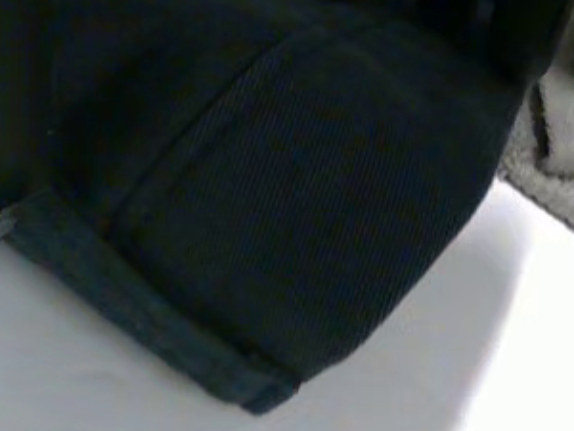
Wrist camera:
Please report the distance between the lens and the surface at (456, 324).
around 16.8 cm

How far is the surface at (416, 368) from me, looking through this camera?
around 15.5 cm

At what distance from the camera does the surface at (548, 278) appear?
around 19.7 cm

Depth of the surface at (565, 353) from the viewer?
around 18.1 cm

